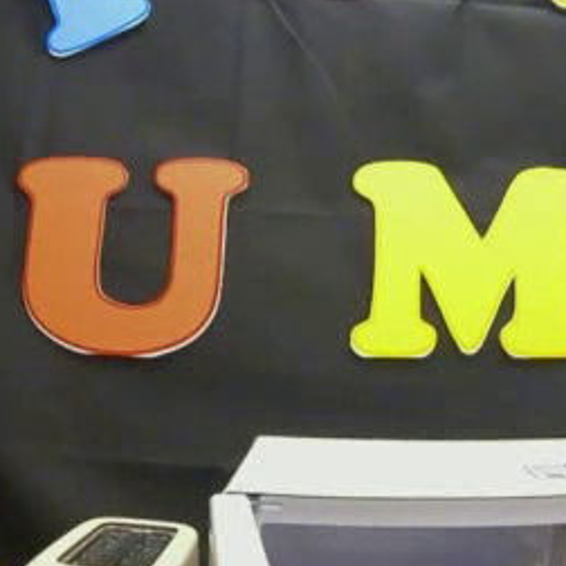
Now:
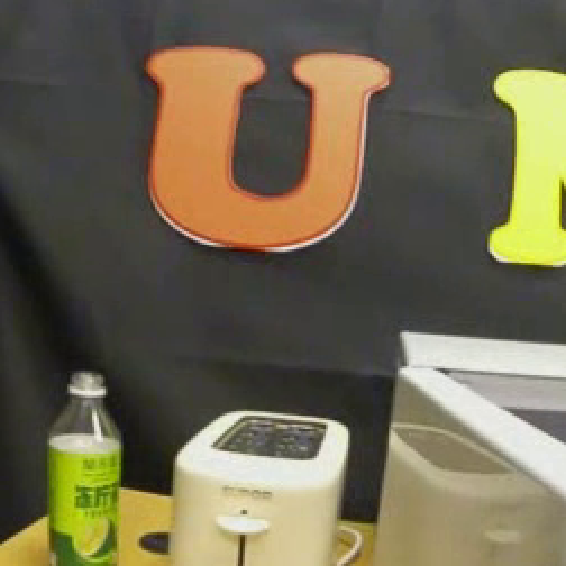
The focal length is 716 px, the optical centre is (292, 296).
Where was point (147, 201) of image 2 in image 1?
[22, 311]
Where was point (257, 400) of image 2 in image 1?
[124, 503]
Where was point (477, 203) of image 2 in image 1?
[338, 299]
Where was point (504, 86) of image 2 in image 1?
[363, 180]
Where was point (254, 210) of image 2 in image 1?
[122, 317]
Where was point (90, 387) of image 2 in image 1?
out of view
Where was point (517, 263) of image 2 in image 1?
[379, 357]
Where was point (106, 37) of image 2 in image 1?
out of view
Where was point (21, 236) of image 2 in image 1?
out of view
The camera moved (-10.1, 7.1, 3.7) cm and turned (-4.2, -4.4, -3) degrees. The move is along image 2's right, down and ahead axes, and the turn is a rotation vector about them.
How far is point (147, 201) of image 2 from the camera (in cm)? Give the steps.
Match in image 1: (22, 311)
Lens distortion: too large to triangulate
Depth ≈ 86.9 cm
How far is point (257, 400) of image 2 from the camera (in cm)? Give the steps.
Match in image 1: (124, 503)
Lens distortion: too large to triangulate
Depth ≈ 85.1 cm
